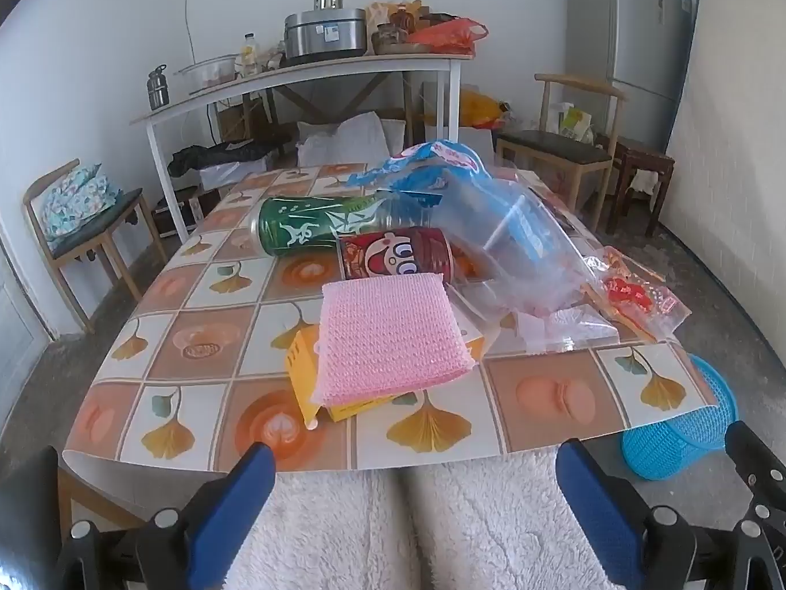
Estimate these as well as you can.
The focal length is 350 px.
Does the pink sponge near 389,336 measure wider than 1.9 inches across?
yes
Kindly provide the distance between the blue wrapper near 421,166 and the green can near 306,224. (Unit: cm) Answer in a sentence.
Going straight from the blue wrapper near 421,166 to the green can near 306,224 covers 15.2 centimeters.
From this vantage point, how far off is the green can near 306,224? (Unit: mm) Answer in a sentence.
The camera sees the green can near 306,224 at a depth of 343 millimeters.
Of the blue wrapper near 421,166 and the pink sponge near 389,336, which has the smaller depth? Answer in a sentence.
Between the pink sponge near 389,336 and the blue wrapper near 421,166, the nearer to the camera turns out to be the pink sponge.
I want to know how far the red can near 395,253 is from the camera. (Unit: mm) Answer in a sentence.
The red can near 395,253 appears at a camera distance of 273 millimeters.
